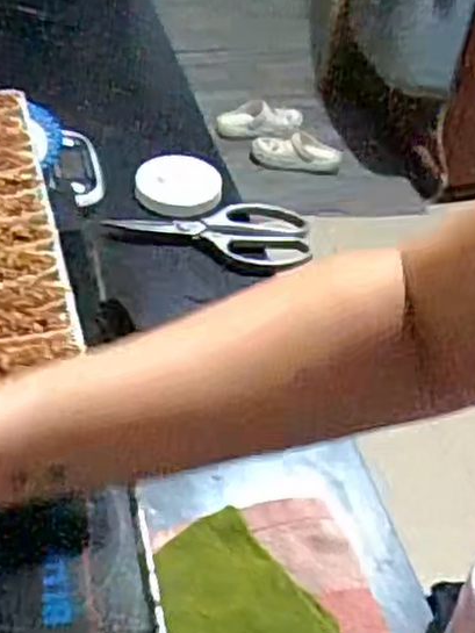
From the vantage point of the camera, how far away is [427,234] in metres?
2.29

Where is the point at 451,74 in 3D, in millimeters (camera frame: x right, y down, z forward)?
(542, -616, 2139)

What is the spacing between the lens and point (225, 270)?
0.80 meters

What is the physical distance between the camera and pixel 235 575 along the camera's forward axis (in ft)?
1.82

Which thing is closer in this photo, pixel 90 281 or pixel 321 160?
pixel 90 281

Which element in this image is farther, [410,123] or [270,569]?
[410,123]

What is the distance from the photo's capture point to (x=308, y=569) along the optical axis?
57.1 centimetres

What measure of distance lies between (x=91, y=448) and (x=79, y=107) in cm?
118.1

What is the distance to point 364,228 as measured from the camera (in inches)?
89.35

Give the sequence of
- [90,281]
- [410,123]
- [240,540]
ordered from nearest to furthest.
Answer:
1. [240,540]
2. [90,281]
3. [410,123]

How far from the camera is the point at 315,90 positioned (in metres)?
2.72

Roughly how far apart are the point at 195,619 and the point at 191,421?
0.696ft

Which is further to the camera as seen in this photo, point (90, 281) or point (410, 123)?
point (410, 123)

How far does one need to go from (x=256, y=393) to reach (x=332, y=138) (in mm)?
2237

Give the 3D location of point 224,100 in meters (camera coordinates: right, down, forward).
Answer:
(-0.039, -0.642, 2.442)

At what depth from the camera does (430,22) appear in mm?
2025

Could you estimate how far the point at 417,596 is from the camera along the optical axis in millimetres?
589

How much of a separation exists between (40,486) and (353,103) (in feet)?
6.97

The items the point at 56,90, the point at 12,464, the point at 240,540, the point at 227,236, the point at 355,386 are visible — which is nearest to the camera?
the point at 12,464

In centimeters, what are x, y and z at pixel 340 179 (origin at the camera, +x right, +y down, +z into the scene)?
(29.6, -39.7, 241.3)

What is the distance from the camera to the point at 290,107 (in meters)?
2.60

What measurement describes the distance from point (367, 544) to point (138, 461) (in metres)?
0.31

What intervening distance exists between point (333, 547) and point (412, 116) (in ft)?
6.19
